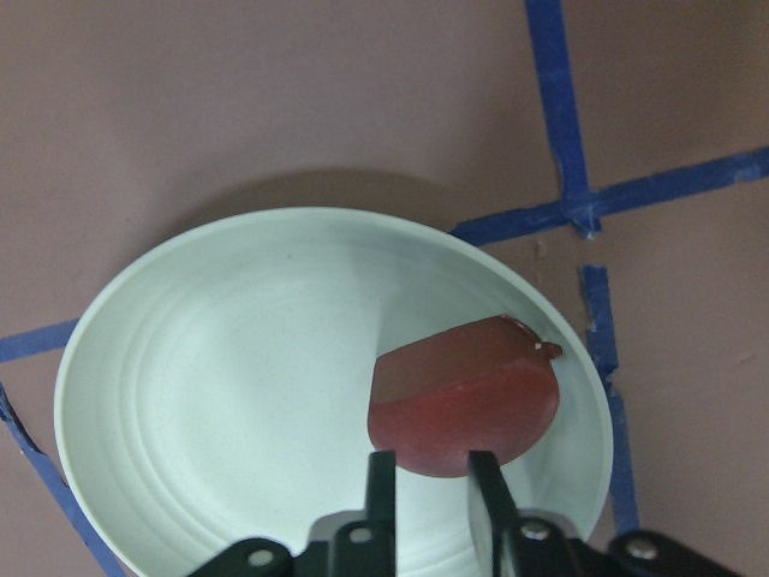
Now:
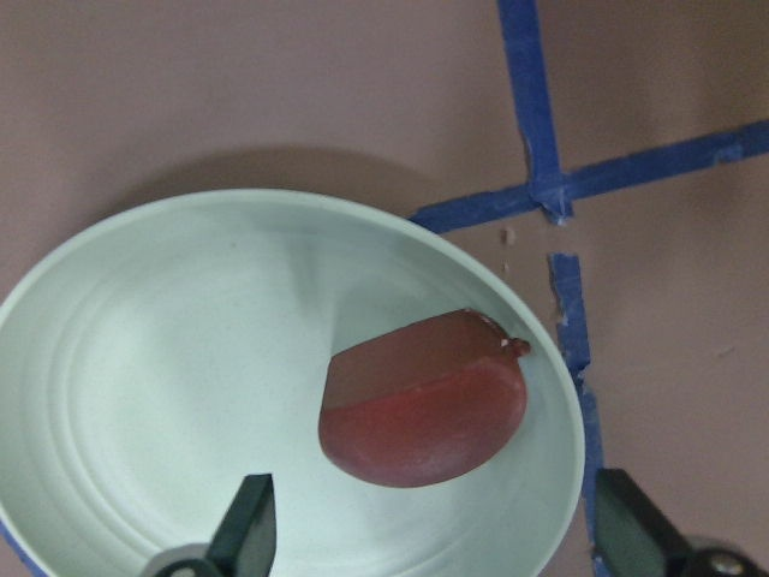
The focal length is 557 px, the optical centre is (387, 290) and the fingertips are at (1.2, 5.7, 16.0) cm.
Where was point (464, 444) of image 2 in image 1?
[501, 438]
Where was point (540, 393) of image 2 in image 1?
[570, 394]
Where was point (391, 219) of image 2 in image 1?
[433, 233]
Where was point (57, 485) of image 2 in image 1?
[124, 473]
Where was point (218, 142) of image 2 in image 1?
[277, 164]
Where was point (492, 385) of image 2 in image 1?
[527, 384]
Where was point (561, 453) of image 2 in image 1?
[591, 451]
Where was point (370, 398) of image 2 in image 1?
[416, 395]
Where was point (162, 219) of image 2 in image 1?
[230, 233]
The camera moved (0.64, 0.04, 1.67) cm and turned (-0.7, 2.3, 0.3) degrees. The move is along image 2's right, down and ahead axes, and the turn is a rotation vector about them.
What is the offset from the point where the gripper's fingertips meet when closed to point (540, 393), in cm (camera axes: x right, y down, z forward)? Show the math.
Same point in image 1: (570, 394)
Lens distortion: small
Without the rotation = (570, 394) rotated by (0.7, -2.3, -0.3) degrees = (546, 385)
Parallax in y = 385 - 393 = -8 px, too small to triangulate
Estimated depth ≈ 18.3 cm
Right of the camera = (x - centre x) × depth / focal length = (540 - 387) × 18.3 / 557 = 5.0 cm
Down from the camera = (y - centre y) × depth / focal length = (393 - 290) × 18.3 / 557 = 3.4 cm
From the fingertips = (right, down, depth) - fingertips = (5.0, 3.4, 18.3) - (1.2, 5.7, 16.0) = (3.8, -2.3, 2.3) cm
Between the fingers? no
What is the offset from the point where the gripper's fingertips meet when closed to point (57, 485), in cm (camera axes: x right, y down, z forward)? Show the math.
Same point in image 1: (124, 473)
Lens distortion: small
Without the rotation = (124, 473) rotated by (0.7, -2.3, -0.3) degrees = (98, 471)
Parallax in x = 98 - 57 = 41 px
Pixels from centre = 98 - 387 = -289 px
Depth = (focal length × move right - pixels from centre × move ahead) / parallax = (557 × 0.64 - (-289) × 1.67) / 41 = (356.48 - (-482.63)) / 41 = 839.11 / 41 = 20.5 cm
Right of the camera = (x - centre x) × depth / focal length = (57 - 387) × 20.5 / 557 = -12.1 cm
Down from the camera = (y - centre y) × depth / focal length = (485 - 290) × 20.5 / 557 = 7.2 cm
From the fingertips = (right, down, depth) - fingertips = (-12.1, 7.2, 20.5) - (1.2, 5.7, 16.0) = (-13.3, 1.5, 4.5) cm
Between the fingers? no
